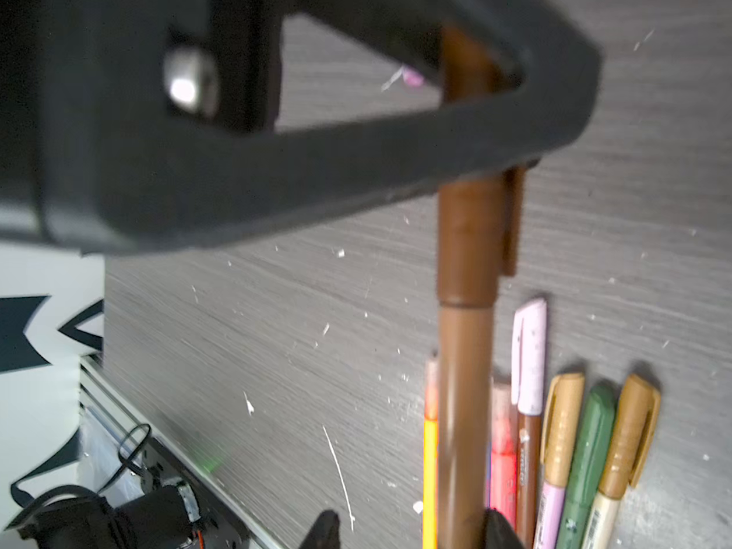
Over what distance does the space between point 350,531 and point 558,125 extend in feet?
1.060

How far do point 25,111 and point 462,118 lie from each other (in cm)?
5.4

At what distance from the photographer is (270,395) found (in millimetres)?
360

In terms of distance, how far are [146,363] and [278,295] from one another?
0.864 feet

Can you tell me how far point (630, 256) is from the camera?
6.99 inches

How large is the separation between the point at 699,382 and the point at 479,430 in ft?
0.514

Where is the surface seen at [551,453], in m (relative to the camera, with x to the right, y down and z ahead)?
(0.100, 0.090, 0.193)

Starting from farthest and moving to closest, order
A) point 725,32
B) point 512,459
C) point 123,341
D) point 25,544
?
point 123,341 > point 25,544 > point 512,459 > point 725,32

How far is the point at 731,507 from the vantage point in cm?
15.1

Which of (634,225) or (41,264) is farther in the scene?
(41,264)

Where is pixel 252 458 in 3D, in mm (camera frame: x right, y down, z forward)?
(-106, 166, 380)

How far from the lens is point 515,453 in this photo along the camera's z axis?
208mm

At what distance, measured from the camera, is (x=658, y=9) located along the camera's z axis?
0.171 metres

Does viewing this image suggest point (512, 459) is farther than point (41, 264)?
No

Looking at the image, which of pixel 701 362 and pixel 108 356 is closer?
pixel 701 362

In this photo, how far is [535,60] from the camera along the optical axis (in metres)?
0.066

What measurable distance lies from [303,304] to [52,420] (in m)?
0.546

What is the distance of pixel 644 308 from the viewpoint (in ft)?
0.571

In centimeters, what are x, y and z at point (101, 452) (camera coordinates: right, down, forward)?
(-38.0, 24.6, 60.7)

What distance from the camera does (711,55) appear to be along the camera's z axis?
0.519 ft

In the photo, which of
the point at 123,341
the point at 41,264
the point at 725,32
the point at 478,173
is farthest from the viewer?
the point at 41,264

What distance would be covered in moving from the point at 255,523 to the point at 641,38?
0.454 meters

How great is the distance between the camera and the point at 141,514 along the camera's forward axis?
39.8 cm
